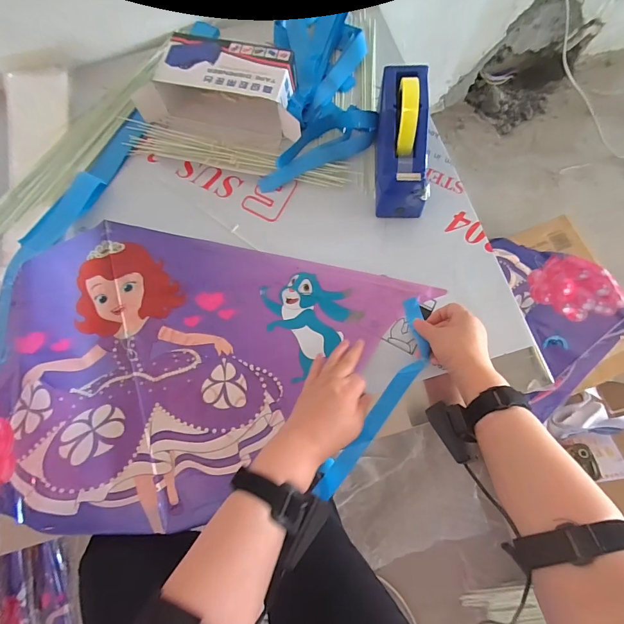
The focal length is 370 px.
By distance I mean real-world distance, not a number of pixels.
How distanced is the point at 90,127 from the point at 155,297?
344 millimetres

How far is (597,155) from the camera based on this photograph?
106.0cm

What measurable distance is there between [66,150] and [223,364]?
1.546 ft

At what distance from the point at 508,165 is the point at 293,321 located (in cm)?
91.5

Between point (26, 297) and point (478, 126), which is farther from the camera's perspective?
point (478, 126)

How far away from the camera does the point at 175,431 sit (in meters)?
0.522

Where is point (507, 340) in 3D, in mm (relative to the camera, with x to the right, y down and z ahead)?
(277, 41, 523)

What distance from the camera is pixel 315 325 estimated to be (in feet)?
1.804

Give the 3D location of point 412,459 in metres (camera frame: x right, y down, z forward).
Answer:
(0.241, 0.355, 0.885)

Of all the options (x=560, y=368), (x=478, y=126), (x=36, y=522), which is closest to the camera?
(x=36, y=522)

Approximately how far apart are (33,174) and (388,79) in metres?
0.599

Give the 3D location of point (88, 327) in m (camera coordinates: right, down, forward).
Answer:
(-0.336, 0.023, 0.555)

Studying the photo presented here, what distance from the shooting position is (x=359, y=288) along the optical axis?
0.556 m

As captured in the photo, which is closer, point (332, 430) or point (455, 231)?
point (332, 430)

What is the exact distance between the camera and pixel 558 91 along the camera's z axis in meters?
1.109

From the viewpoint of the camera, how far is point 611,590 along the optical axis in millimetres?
263

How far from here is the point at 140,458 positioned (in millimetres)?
514

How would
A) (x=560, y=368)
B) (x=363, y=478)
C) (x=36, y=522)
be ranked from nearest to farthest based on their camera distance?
(x=36, y=522)
(x=560, y=368)
(x=363, y=478)

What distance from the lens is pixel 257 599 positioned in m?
0.305

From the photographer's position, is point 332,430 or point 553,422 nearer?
point 332,430

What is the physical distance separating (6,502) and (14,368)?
7.07 inches

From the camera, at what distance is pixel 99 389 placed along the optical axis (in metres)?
0.542

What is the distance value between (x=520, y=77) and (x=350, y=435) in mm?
1370
